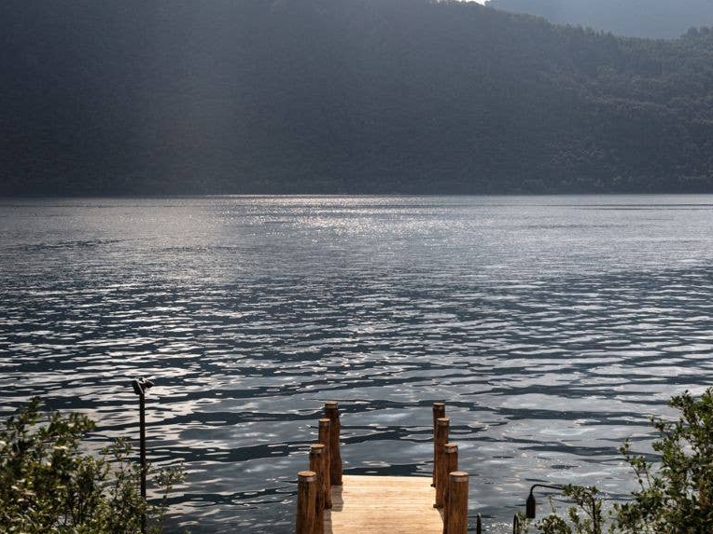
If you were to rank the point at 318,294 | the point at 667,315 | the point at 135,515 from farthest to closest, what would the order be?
the point at 318,294 > the point at 667,315 > the point at 135,515

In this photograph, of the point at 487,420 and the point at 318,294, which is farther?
the point at 318,294

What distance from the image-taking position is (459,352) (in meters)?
37.3

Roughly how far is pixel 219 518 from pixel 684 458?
12692 millimetres

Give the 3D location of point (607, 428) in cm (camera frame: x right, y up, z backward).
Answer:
(736, -474, -2587)

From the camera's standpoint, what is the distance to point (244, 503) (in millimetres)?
19683

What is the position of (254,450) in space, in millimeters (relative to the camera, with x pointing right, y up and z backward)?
(-2732, -4929, -23838)

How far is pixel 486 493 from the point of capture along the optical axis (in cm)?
2036

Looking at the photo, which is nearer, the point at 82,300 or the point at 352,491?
the point at 352,491

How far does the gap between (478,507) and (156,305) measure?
37163 millimetres

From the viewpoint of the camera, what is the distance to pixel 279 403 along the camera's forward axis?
28.9m

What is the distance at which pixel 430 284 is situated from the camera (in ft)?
203

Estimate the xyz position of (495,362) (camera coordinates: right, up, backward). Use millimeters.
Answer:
(5590, -3842, -35683)

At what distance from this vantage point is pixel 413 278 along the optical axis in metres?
66.5

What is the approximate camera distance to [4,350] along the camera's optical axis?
37990 millimetres

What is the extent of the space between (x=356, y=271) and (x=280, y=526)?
53.8 m

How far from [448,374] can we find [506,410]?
17.3 ft

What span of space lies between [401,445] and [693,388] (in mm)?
11463

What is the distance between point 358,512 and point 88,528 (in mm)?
8529

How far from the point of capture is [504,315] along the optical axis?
48148mm

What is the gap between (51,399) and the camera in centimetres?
2916

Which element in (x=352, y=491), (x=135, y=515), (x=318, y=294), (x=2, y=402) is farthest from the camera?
(x=318, y=294)

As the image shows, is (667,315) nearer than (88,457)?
No
